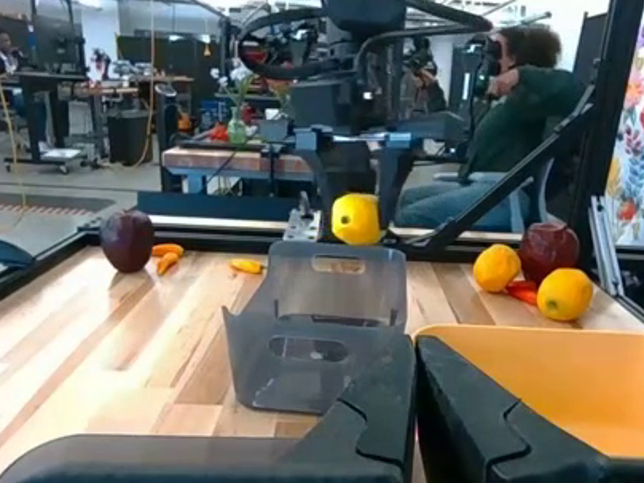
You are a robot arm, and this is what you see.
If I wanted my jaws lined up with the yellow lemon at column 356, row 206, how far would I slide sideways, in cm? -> It comes to 2.5 cm to the left.
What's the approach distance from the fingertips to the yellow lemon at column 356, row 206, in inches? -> 13.8 in more.
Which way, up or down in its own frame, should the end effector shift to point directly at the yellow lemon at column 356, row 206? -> Move down.
